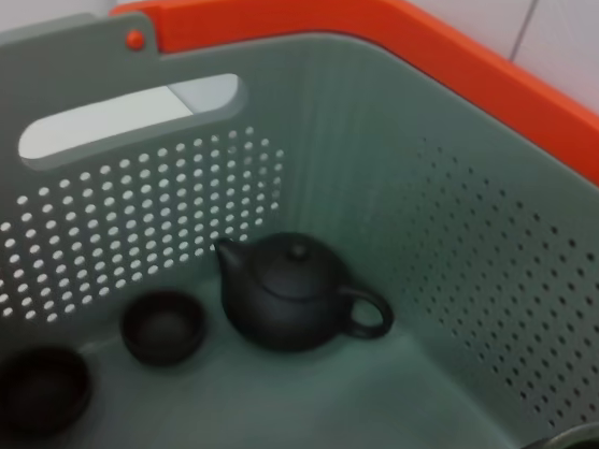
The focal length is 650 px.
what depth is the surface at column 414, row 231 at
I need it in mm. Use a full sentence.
The distance between the lens and the surface at column 414, row 231 is 373 millimeters.
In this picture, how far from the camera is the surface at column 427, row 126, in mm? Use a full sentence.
The distance between the lens and the surface at column 427, row 126 is 334 millimeters.
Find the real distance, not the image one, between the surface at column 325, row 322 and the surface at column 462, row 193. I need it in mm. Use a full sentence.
The vector from the surface at column 325, row 322 to the surface at column 462, row 193 has a length of 116 millimeters.
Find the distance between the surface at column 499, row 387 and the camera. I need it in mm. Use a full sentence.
The estimated depth of the surface at column 499, row 387 from the camera is 368 millimeters.
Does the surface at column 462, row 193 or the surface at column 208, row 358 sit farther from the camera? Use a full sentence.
Comparing the surface at column 462, row 193 with the surface at column 208, row 358, the object at greater depth is the surface at column 208, row 358.
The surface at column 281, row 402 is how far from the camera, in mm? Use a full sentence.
From the lens, the surface at column 281, row 402 is about 374 millimeters away.
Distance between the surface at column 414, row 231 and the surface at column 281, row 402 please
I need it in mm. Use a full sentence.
In the real scene, the surface at column 414, row 231 and the surface at column 281, row 402 are separated by 125 millimeters, point to point.
